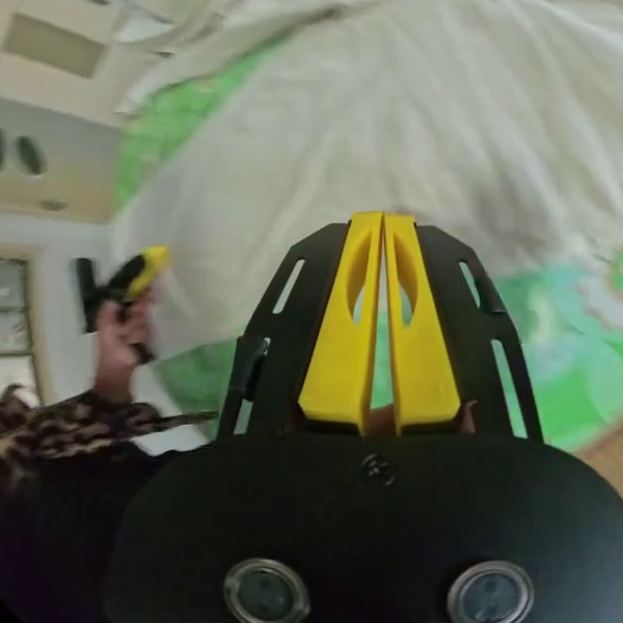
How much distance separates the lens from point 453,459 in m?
0.05

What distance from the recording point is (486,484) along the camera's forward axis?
43mm

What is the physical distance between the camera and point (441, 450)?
0.164ft

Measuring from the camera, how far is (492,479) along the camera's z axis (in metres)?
0.04

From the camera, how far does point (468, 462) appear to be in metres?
0.05

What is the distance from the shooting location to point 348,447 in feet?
0.18

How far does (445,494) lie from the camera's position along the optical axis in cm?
4.5
